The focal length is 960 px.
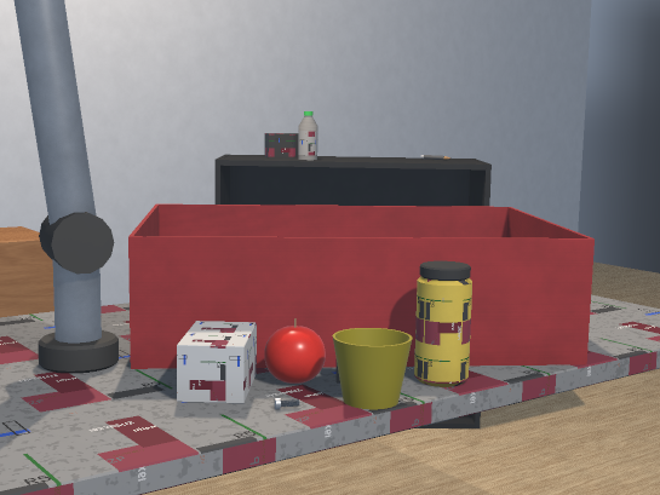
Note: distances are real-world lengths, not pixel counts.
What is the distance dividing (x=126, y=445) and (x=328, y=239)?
398 millimetres

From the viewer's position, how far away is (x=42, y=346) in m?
1.209

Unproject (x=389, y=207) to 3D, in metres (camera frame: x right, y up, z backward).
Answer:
(0.100, 0.067, -1.628)

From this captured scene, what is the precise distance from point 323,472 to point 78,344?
1615 millimetres

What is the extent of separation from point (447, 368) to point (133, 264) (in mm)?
410

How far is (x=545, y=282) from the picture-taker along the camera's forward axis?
126.1 cm

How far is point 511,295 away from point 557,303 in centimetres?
6.3

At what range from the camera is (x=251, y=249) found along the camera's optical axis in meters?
1.219

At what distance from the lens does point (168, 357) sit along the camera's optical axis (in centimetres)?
123.0

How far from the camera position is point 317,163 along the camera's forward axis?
2.971 metres

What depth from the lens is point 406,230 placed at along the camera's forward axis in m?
1.636

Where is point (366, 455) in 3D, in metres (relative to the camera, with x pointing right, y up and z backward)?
(0.108, -0.618, -2.847)

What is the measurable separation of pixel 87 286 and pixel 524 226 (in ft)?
2.326

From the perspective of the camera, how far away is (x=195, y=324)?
118.4 cm

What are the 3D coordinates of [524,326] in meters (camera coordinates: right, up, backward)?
(0.257, -0.104, -1.267)

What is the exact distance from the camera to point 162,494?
100.02 inches

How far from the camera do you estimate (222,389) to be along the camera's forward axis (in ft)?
3.575
